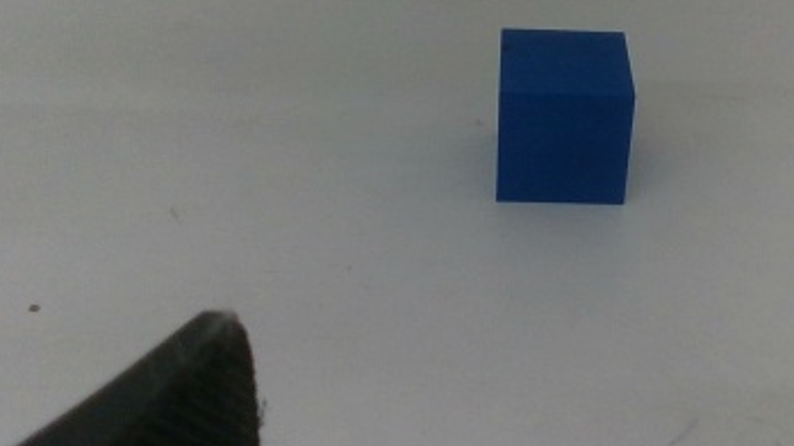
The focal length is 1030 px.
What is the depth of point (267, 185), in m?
0.407
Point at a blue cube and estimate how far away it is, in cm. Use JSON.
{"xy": [565, 110], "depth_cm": 37.8}
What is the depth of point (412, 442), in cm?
30.0
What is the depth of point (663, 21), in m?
0.547
